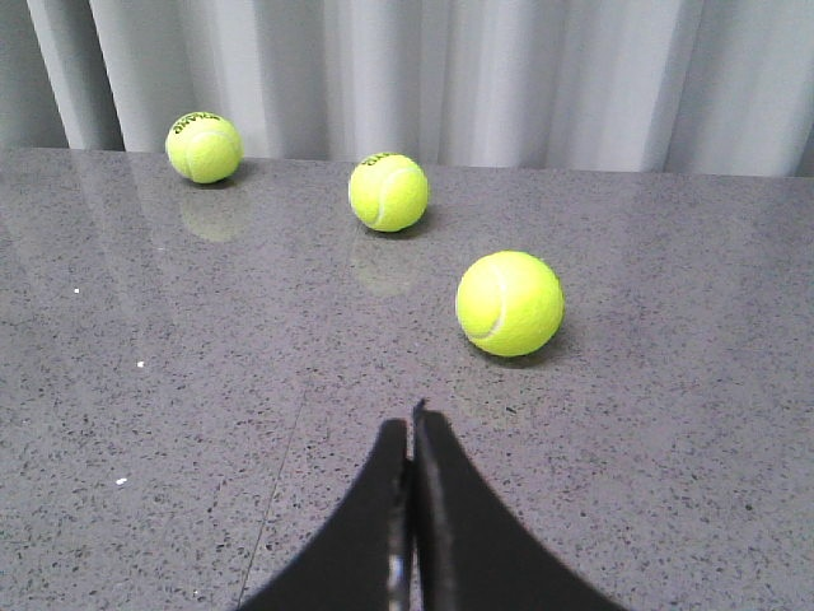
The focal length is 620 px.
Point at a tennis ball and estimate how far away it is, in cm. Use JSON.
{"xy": [510, 302], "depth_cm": 36.9}
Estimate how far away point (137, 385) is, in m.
0.38
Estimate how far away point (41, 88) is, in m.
0.69
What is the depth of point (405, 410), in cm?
36.3
